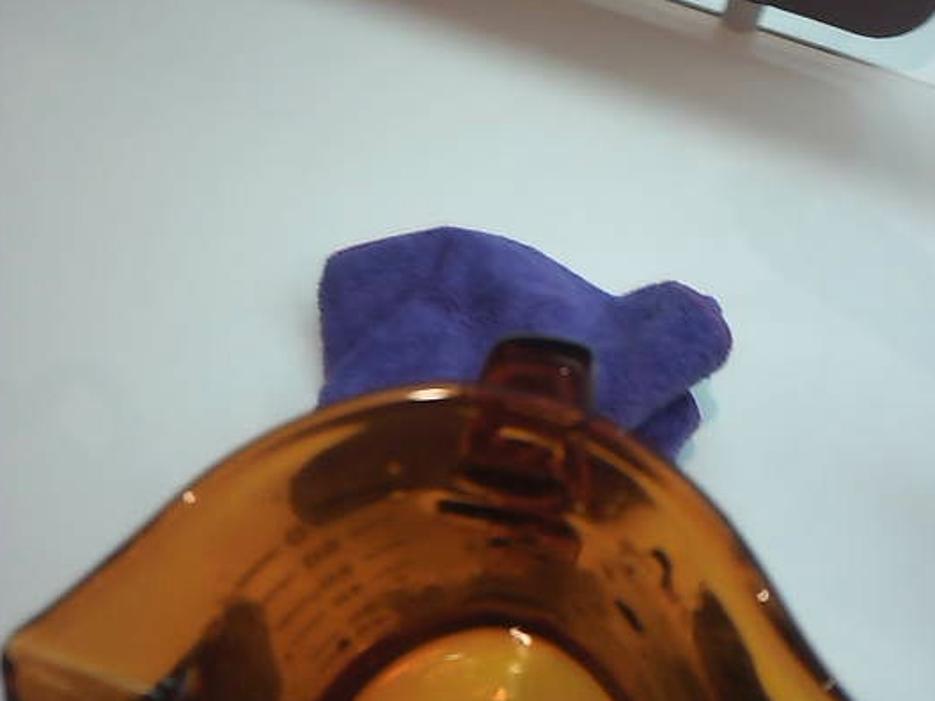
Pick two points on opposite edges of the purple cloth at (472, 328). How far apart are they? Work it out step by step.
Real size ≈ 14.7 cm
Edge pixels: (320, 305), (717, 365)
Size in the image = √((717 − 320)² + (365 − 305)²) = 402 px
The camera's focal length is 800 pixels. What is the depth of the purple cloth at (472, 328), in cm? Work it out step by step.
Distance = focal length × real size / size in the image = 800 × 14.7 / 402 = 29.3 cm
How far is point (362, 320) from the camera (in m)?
0.293
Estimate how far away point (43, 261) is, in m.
0.322
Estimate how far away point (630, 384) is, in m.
0.253
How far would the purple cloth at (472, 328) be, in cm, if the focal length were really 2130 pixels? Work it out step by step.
Distance = focal length × real size / size in the image = 2130 × 14.7 / 402 = 77.9 cm
